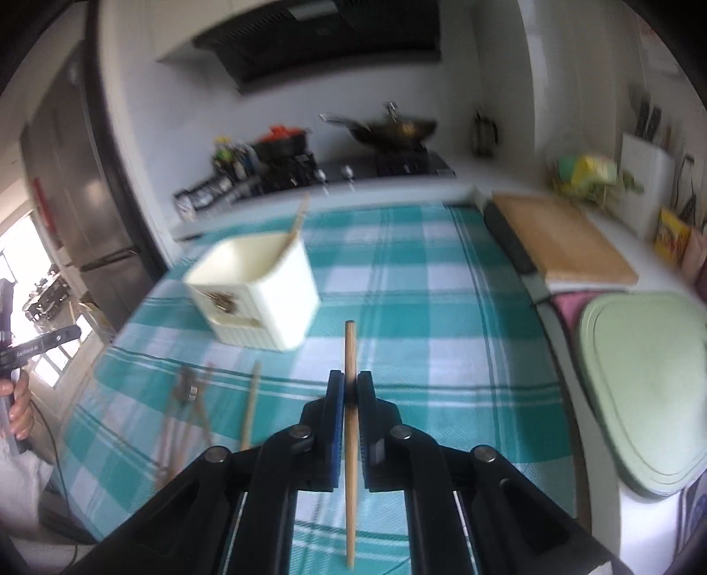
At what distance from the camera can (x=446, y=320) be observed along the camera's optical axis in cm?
37.0

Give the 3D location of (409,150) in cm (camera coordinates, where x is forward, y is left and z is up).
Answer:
(79.3, -20.6, 52.5)

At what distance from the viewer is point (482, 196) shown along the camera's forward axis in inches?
22.22

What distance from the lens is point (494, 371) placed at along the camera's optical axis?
11.54 inches

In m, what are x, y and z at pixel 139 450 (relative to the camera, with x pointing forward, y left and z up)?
(0.266, 0.305, -0.212)

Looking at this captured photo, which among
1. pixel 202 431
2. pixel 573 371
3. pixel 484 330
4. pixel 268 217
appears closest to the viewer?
pixel 573 371

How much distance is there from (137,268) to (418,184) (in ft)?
3.686

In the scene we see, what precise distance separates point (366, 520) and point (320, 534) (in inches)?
1.87

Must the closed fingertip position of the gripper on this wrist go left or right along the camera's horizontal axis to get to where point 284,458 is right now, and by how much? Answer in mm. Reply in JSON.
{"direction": "left", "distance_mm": 18}

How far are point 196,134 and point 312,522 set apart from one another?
1.356 m

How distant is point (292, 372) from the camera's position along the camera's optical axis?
0.350m

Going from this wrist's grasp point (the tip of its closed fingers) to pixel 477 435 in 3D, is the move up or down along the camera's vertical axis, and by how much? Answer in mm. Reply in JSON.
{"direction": "down", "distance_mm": 100}

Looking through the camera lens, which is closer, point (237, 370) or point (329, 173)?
point (237, 370)

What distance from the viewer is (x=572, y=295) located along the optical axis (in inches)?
10.53

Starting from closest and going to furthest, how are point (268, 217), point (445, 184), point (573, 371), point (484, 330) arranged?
point (573, 371) → point (484, 330) → point (445, 184) → point (268, 217)

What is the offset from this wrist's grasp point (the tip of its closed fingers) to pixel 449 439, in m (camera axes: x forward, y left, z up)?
(0.116, -0.104, -0.103)

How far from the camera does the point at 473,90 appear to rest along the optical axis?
80.2cm

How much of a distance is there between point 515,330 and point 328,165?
3.162ft

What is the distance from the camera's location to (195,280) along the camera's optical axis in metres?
0.359

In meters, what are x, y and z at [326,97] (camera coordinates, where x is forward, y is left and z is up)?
(0.941, 0.096, 0.919)

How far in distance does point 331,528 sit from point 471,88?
1.410 meters

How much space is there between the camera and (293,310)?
1.174 feet

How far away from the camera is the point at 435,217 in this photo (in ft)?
2.025

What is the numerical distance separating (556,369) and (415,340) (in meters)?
0.201

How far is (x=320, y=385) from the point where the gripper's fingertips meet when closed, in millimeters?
213

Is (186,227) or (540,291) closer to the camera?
(540,291)

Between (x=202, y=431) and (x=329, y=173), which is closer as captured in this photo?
(x=202, y=431)
